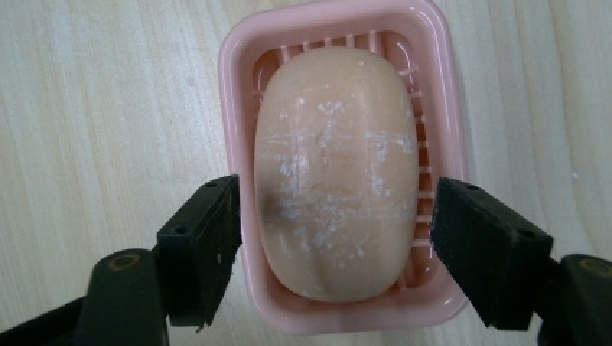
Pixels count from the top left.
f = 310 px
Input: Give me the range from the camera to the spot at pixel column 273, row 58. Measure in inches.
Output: That's 4.7 inches.
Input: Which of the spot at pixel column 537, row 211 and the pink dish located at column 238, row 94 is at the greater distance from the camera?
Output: The spot at pixel column 537, row 211 lies farther out.
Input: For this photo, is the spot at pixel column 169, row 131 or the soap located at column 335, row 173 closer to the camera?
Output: The nearer one is the soap located at column 335, row 173.
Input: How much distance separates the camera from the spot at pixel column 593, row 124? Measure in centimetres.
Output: It's about 13.4 centimetres away.
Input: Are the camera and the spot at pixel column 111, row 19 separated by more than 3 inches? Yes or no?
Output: yes
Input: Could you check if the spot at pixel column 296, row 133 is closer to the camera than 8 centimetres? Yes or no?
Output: no
